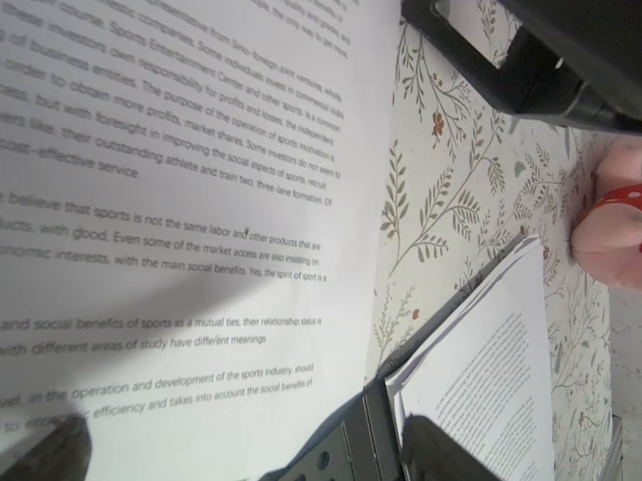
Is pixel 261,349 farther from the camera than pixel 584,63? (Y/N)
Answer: Y
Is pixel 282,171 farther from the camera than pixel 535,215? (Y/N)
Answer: N
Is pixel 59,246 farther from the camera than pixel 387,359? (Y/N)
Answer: N
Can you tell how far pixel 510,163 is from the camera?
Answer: 294 millimeters
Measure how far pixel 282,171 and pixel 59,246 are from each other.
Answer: 83 millimeters
